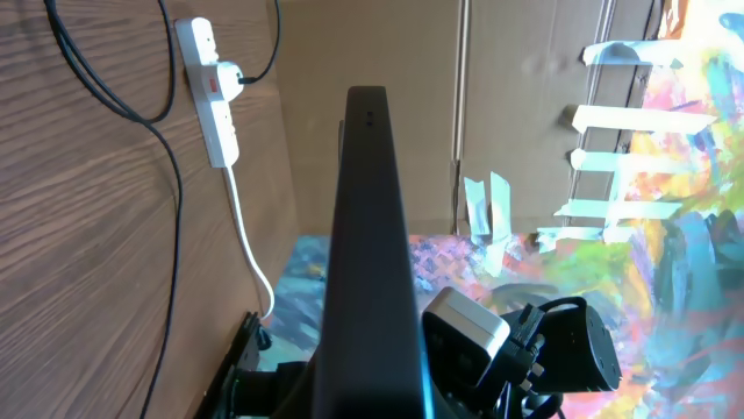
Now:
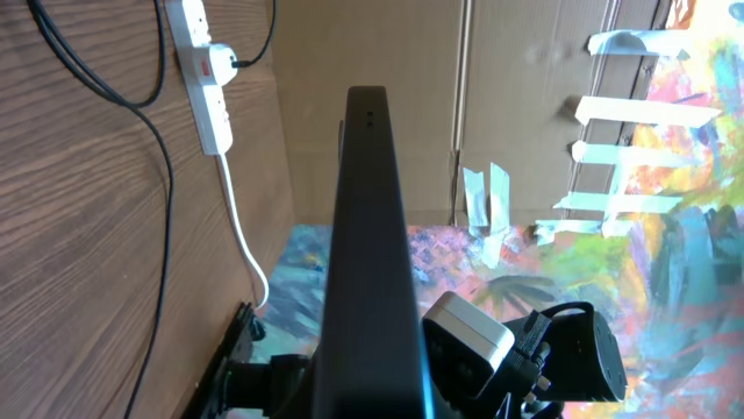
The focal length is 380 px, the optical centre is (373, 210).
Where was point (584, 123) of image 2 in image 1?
[581, 132]
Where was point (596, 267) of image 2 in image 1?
[599, 273]
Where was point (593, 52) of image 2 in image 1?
[588, 63]
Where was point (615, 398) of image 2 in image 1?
[609, 387]
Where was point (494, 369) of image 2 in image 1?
[491, 357]
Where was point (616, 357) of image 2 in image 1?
[610, 349]
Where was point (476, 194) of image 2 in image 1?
[477, 203]
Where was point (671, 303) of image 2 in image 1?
[675, 308]
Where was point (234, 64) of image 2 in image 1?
[240, 81]
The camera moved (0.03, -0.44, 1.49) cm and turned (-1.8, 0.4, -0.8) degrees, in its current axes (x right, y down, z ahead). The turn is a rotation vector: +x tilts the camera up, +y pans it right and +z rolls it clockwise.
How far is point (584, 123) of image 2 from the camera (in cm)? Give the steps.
Match in image 1: (581, 132)
Lens distortion: small
With the camera's turn undone = (581, 132) rotated by (1.8, -0.4, 0.8) degrees = (580, 123)
Disparity in x = 580 - 584 = -4 px, too small to triangulate
Depth by eye ≈ 92.9 cm
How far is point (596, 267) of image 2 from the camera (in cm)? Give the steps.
Match in image 1: (599, 273)
Lens distortion: small
With the camera's turn undone = (599, 273) rotated by (1.8, -0.4, 0.8) degrees = (594, 264)
Disparity in y = 264 - 267 = -3 px, too small to triangulate
Depth by eye ≈ 111.1 cm
